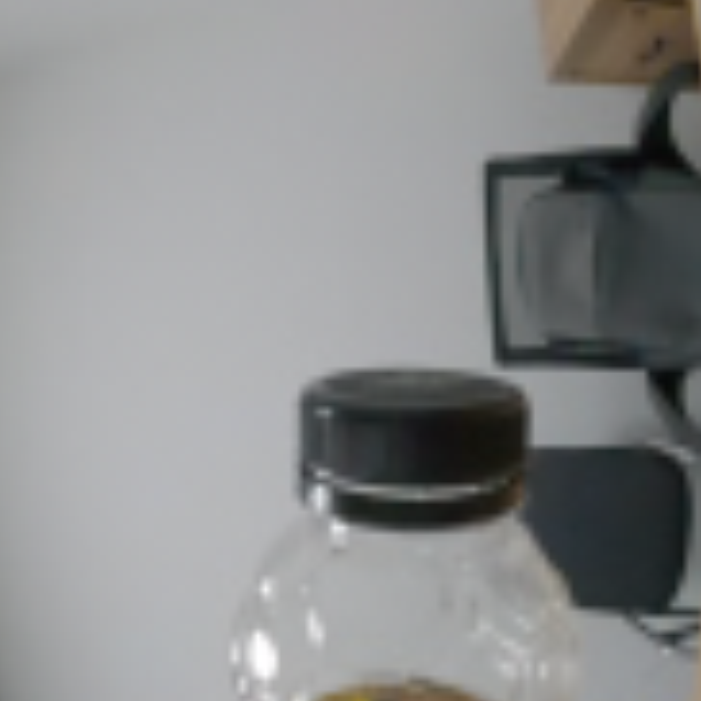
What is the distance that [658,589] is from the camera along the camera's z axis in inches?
51.94

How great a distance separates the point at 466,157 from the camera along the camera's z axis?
5.273 feet

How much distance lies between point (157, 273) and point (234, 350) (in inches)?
11.77

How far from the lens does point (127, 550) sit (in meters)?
1.79

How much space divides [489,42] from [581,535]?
1236 millimetres

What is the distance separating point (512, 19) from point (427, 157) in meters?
0.46

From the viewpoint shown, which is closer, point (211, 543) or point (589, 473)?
point (589, 473)

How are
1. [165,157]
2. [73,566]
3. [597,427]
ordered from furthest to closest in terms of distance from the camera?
[73,566]
[165,157]
[597,427]

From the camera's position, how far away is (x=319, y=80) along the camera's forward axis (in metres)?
1.65

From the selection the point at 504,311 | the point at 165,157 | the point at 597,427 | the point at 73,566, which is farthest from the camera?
the point at 73,566

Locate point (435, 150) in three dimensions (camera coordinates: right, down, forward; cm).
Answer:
(19.7, -50.6, 161.5)

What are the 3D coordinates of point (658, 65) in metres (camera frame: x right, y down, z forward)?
(0.549, -0.571, 1.091)

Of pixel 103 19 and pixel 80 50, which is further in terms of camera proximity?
pixel 80 50

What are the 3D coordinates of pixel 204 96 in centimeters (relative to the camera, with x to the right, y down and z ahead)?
(-39.3, -69.8, 169.0)

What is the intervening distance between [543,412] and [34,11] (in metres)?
1.71

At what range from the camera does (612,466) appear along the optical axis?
1.33 meters

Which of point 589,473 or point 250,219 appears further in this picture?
point 250,219

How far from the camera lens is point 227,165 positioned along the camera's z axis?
1.69 m

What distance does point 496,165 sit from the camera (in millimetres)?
1280

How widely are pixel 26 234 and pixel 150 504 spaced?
867 mm

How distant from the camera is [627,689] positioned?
1.61 metres

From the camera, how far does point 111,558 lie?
180.3cm

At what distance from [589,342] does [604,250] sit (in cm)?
17.1
